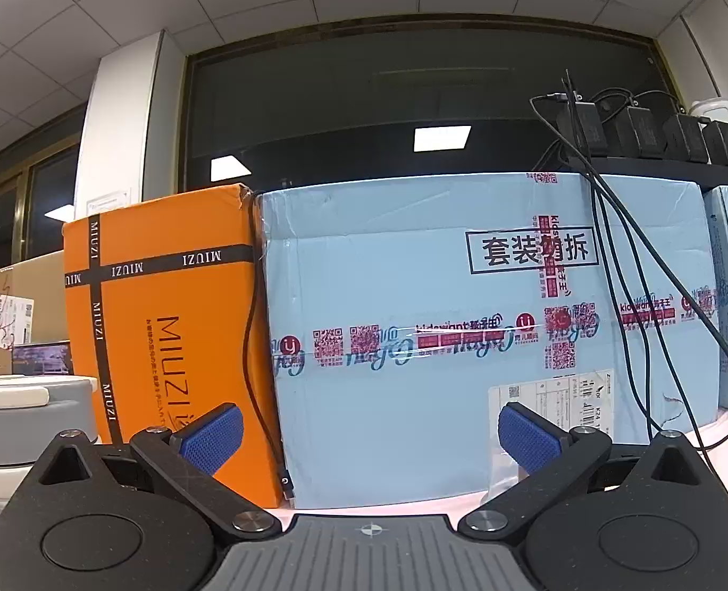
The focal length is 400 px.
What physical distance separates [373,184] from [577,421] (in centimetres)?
28.4

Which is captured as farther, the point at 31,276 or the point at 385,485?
the point at 31,276

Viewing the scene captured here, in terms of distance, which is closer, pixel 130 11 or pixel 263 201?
pixel 263 201

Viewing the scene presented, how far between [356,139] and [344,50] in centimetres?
69.5

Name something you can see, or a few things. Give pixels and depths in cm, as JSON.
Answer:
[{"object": "light blue carton", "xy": [487, 328], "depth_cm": 32.5}]

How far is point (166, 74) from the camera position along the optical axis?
1852mm

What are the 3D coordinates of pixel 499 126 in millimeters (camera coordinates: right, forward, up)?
(1073, 2847, 1358)

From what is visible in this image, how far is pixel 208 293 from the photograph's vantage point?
12.71 inches

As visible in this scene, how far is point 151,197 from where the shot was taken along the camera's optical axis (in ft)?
5.846

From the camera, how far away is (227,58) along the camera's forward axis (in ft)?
7.051

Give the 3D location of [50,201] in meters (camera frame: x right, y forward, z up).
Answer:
(-2.487, 2.368, 0.780)

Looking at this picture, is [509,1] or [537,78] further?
[537,78]

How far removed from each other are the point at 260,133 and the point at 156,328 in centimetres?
259.4

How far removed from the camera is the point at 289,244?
1.091 feet

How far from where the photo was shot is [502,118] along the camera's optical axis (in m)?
2.730

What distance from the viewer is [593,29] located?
1.923 metres

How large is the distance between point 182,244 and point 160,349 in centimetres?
9.6

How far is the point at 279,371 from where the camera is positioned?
12.70 inches
